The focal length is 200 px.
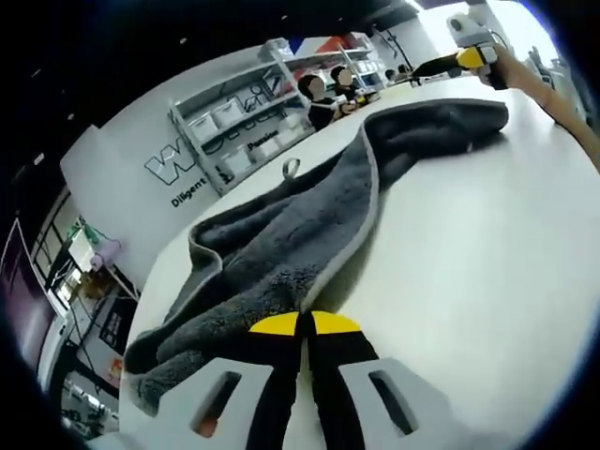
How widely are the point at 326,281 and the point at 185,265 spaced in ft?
1.165

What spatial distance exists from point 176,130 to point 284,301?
2.782 meters

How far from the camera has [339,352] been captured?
0.071 metres

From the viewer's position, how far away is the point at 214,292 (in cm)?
16.1

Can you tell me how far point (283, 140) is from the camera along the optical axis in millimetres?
2270

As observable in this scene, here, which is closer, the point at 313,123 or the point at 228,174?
the point at 313,123

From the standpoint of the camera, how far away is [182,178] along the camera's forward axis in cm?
214.1

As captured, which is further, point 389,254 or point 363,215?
point 363,215

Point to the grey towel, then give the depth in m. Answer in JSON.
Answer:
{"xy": [309, 220], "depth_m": 0.189}

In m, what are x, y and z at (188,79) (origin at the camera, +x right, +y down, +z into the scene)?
(-1.616, -2.066, 1.893)

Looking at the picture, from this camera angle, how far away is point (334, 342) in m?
0.078

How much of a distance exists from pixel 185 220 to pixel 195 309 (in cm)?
251.2

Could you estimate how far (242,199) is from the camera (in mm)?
562

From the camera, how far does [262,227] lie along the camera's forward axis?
0.243m

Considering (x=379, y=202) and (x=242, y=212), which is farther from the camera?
(x=242, y=212)

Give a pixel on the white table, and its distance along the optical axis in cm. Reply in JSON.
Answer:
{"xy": [469, 244], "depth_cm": 9.4}

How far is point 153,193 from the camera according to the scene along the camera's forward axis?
192.7cm

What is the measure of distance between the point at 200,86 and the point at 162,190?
154.9cm

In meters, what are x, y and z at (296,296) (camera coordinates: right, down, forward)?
(-0.004, 0.047, 0.125)
